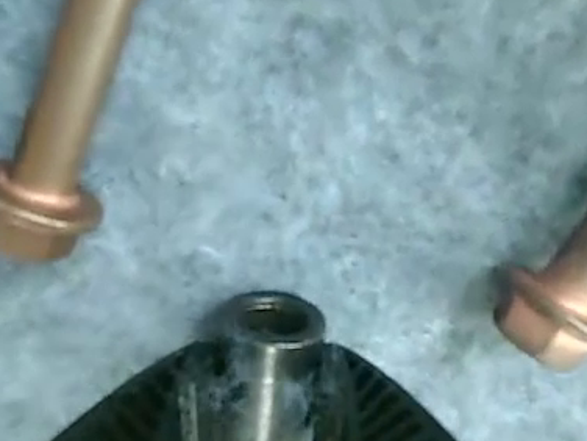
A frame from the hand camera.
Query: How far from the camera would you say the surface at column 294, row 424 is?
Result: 4.3 inches
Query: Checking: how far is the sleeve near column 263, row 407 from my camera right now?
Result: 4.2 inches
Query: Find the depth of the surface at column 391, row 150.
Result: 4.4 inches
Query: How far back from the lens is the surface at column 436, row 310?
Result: 4.8 inches
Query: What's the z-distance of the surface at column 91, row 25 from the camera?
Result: 3.8 inches
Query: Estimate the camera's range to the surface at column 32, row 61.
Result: 4.2 inches
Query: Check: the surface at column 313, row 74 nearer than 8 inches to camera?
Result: Yes
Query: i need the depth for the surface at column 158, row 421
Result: 4.0 inches
